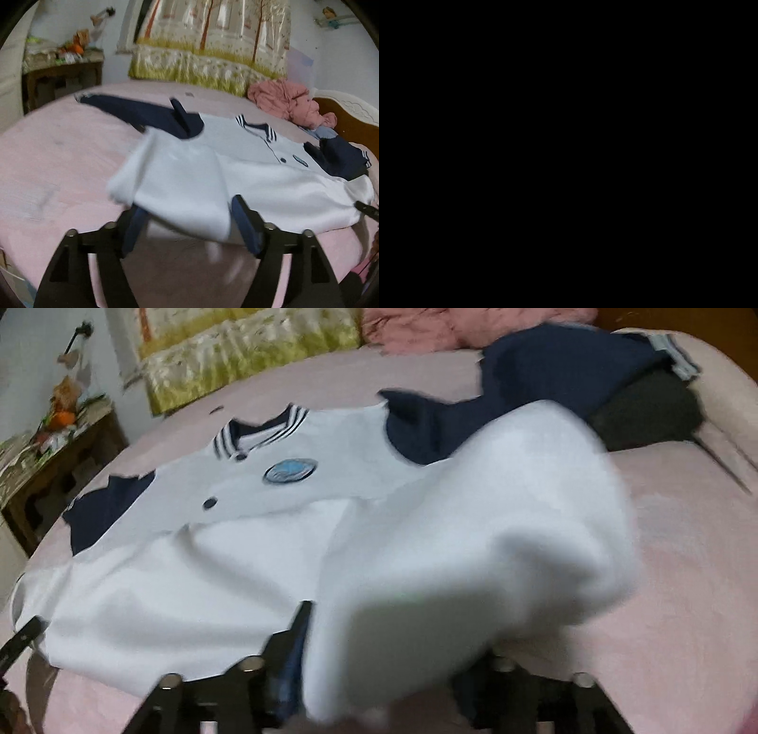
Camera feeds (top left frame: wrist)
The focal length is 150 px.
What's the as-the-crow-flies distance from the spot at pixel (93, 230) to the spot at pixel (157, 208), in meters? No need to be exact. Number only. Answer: 0.07
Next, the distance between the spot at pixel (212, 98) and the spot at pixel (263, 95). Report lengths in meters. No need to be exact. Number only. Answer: 0.56
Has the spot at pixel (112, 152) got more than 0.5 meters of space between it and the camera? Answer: no
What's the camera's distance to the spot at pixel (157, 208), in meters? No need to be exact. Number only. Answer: 0.11
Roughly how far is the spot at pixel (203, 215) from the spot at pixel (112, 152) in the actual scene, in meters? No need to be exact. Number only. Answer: 0.17
